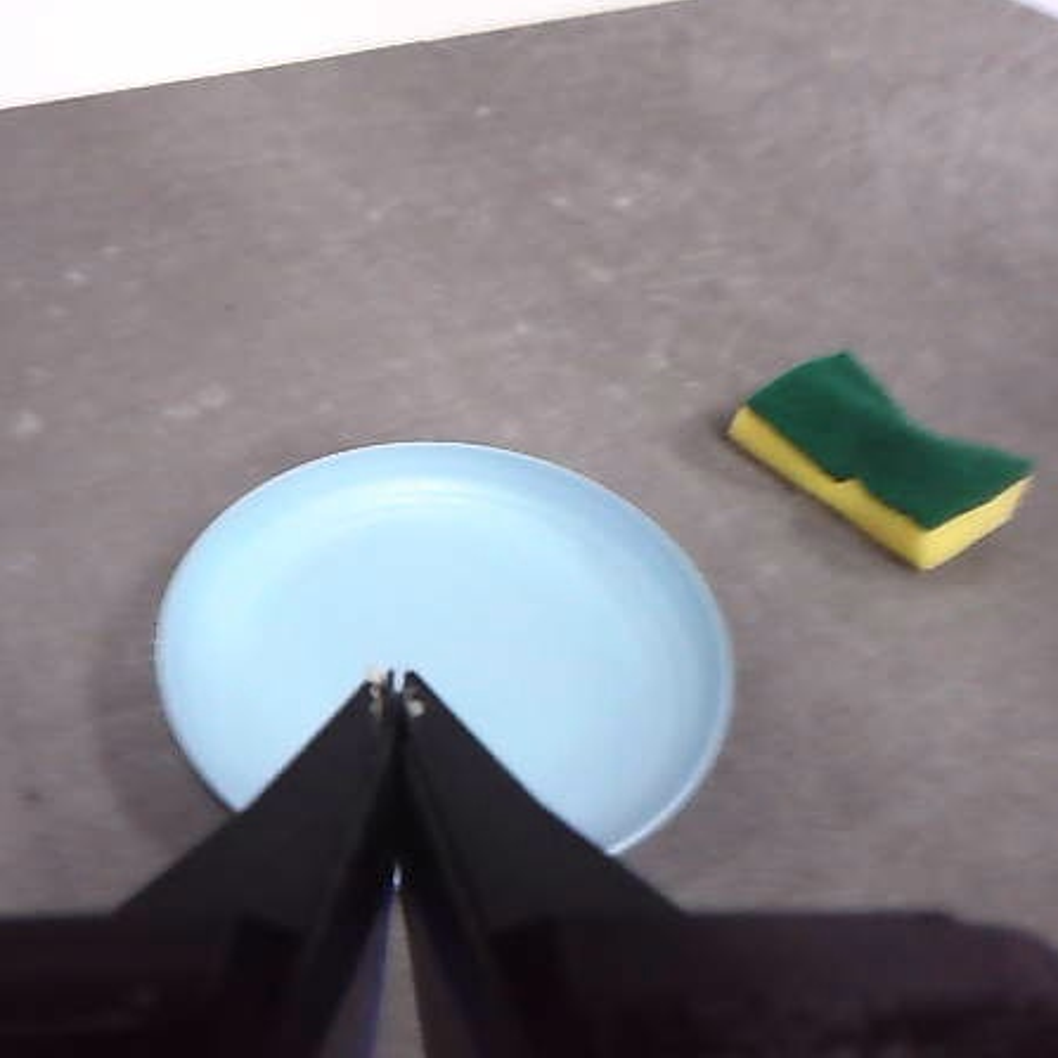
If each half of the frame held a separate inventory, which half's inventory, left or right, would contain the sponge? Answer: right
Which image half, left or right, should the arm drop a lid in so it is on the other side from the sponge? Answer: left
